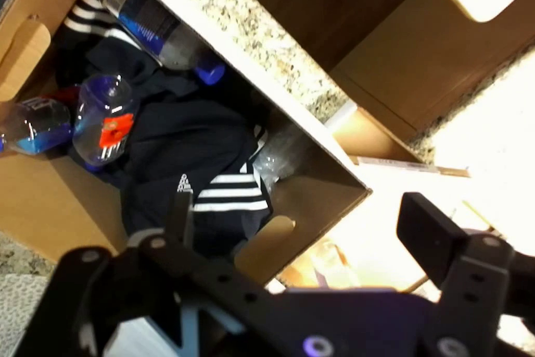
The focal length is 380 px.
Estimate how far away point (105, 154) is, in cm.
53.2
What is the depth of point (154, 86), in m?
0.492
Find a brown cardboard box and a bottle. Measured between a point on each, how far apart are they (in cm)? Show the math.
Brown cardboard box: at (40, 198), depth ≈ 51.4 cm
Bottle: at (107, 108), depth ≈ 46.1 cm
Gap across the image ≈ 15.5 cm
Depth gap = 51.4 − 46.1 = 5.3 cm
Straight-line distance = √(gap across the image² + depth gap²) = √(15.5² + 5.3²) = 16.4 cm
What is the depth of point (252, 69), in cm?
46.7
